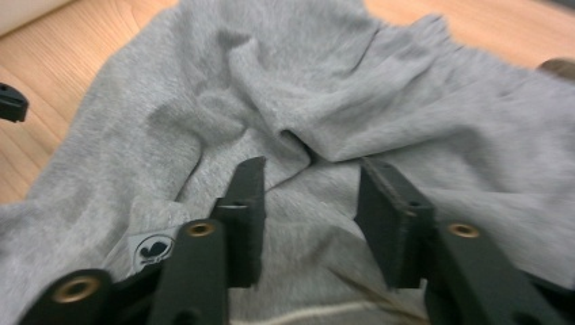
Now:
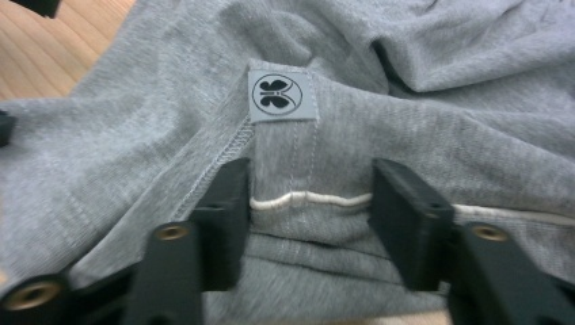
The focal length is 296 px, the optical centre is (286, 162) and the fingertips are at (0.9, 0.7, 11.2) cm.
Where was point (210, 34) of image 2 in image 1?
[141, 136]
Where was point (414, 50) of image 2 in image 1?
[321, 132]
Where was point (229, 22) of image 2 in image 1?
[159, 121]
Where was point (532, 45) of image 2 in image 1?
[424, 120]
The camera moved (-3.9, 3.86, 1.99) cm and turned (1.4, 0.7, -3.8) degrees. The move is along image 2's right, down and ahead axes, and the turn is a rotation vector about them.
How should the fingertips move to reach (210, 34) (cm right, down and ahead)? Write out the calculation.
Match in image 1: (141, 136)
Lens distortion: small
Corrected for the turn = (141, 136) rotated by (-1.4, -0.7, 3.8) degrees = (139, 133)
Shift in y = 133 - 34 = 99 px
Pixels from centre = 133 - 162 = -29 px
Depth = (focal length * move down - pixels from centre * move ahead) / shift = (296 * 3.86 - (-29) * 1.99) / 99 = (1142.56 - (-57.71)) / 99 = 1200.27 / 99 = 12.1 cm
Right of the camera = (x - centre x) * depth / focal length = (210 - 286) * 12.1 / 296 = -3.1 cm
Down from the camera = (y - centre y) * depth / focal length = (34 - 162) * 12.1 / 296 = -5.2 cm
From the fingertips = (right, down, depth) - fingertips = (-3.1, -5.2, 12.1) - (0.9, 0.7, 11.2) = (-4.0, -5.9, 0.9) cm
Would the fingertips close on that exact spot? no
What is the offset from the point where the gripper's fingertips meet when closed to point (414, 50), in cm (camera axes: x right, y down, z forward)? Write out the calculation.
Match in image 1: (321, 132)
Lens distortion: small
Corrected for the turn = (321, 132) rotated by (-1.4, -0.7, 3.8) degrees = (319, 142)
Shift in x = 319 - 414 = -95 px
Pixels from centre = 319 - 286 = 33 px
Depth = (focal length * move right - pixels from centre * move ahead) / shift = (296 * (-3.9) - 33 * 1.99) / (-95) = (-1154.4 - 65.67) / (-95) = -1220.07 / (-95) = 12.8 cm
Right of the camera = (x - centre x) * depth / focal length = (414 - 286) * 12.8 / 296 = 5.5 cm
Down from the camera = (y - centre y) * depth / focal length = (50 - 162) * 12.8 / 296 = -4.8 cm
From the fingertips = (right, down, depth) - fingertips = (5.5, -4.8, 12.8) - (0.9, 0.7, 11.2) = (4.6, -5.5, 1.6) cm
Would the fingertips close on that exact spot? no
